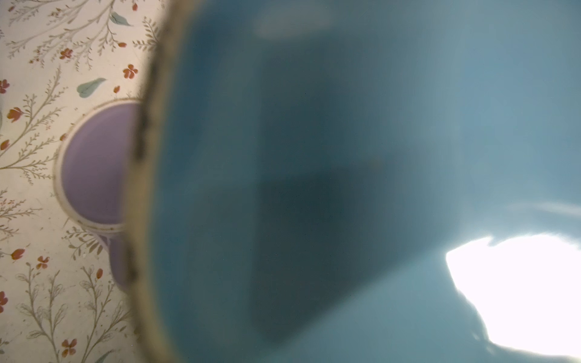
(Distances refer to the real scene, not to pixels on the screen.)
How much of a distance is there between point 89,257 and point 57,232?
41 millimetres

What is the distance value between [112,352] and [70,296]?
0.204 ft

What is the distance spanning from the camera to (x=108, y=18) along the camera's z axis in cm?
24.3

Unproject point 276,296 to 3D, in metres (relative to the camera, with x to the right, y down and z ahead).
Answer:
(-0.009, 0.070, 0.133)

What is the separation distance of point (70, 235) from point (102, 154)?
142 millimetres

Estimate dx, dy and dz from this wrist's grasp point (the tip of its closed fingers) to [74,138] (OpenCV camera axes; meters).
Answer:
(-0.124, -0.074, 0.023)

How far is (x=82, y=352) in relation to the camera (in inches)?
6.92

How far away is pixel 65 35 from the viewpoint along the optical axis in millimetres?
239

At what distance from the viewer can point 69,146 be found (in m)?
0.116

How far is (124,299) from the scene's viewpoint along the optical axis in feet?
0.602

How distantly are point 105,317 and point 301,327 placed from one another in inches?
8.37

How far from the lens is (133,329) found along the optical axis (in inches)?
7.04

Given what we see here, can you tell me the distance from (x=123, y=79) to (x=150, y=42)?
51 millimetres

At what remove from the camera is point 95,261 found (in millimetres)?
190

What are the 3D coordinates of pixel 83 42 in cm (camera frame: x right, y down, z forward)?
(-24.1, -15.1, 23.7)

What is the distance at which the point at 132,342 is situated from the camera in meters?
0.177

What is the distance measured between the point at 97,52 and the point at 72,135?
0.190 metres

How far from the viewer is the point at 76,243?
0.634 feet

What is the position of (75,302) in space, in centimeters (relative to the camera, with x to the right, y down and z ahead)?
(-19.5, 10.2, 18.3)
